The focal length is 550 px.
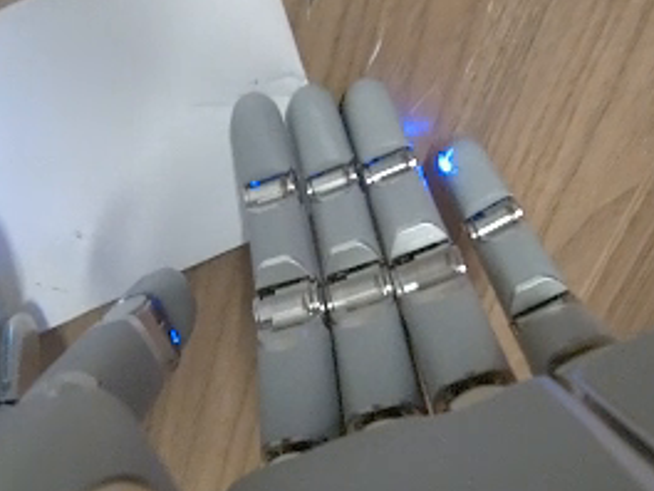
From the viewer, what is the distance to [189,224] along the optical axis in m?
0.160

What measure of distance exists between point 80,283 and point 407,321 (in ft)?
0.332

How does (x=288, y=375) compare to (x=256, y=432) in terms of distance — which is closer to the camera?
(x=288, y=375)

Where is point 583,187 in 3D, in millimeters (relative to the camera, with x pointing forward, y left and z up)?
(190, -82, 17)

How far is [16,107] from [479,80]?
0.417ft

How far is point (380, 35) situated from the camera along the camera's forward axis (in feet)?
0.507

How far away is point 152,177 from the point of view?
15.1cm

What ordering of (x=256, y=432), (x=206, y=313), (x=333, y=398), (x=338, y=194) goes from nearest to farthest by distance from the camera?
(x=333, y=398), (x=338, y=194), (x=206, y=313), (x=256, y=432)

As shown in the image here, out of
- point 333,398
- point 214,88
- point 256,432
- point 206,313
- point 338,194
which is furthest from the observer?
point 256,432

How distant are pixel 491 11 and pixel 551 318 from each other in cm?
8.7

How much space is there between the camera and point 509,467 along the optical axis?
0.061 m

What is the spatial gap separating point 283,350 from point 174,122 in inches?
2.85

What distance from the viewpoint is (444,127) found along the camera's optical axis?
0.170m

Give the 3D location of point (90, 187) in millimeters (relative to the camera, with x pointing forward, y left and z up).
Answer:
(148, 66, 15)

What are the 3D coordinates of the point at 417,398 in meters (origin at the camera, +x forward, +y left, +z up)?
(0.100, -0.016, -0.025)

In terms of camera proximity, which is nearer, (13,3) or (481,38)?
(13,3)

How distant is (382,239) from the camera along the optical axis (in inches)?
4.73

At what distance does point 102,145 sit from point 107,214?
0.018 metres

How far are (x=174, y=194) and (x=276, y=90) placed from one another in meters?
0.039

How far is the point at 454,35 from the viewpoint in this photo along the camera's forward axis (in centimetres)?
16.0

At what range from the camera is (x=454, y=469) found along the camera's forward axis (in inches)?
2.45

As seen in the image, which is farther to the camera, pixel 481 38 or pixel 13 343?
pixel 481 38

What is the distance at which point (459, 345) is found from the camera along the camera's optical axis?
10.1 centimetres
